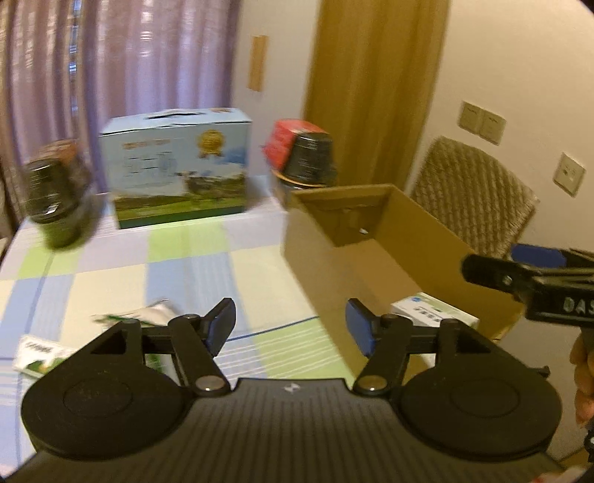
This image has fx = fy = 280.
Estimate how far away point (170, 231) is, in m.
0.499
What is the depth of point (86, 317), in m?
0.313
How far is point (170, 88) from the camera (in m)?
1.119
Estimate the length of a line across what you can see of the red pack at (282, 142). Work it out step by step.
Actual span ~ 12.1 cm
Edge pixels: (266, 158), (306, 121)
Apparent span = sqrt((306 - 266)**2 + (158 - 121)**2) = 54 px
